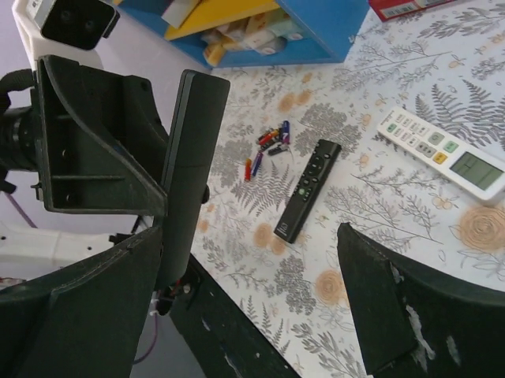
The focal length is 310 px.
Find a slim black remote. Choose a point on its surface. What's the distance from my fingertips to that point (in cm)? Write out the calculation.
Where the fingertips would meet: pixel (249, 232), depth ≈ 14.9 cm
Slim black remote: pixel (308, 189), depth ≈ 42.3 cm
Forward = object depth - fingertip depth = 42.3 - 14.9 = 27.4 cm
Right of the fingertips ≈ 7.8 cm
Down from the fingertips ≈ -2.3 cm
Distance = √(forward² + right² + down²) = √(27.4² + 7.8² + (-2.3)²) = 28.6 cm
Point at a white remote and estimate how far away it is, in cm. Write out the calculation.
Position in the image: (441, 150)
Edges: (435, 168), (452, 135)
Apparent span = √((452 - 435)² + (168 - 135)²) = 37 px
Physical span ≈ 3.6 cm
Distance = focal length · physical span / apparent span = 310 · 3.6 / 37 = 30.2 cm
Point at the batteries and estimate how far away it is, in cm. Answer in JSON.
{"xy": [266, 145], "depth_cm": 54.3}
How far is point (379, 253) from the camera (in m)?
0.105
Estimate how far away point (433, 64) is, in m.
0.359
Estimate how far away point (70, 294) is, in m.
0.075
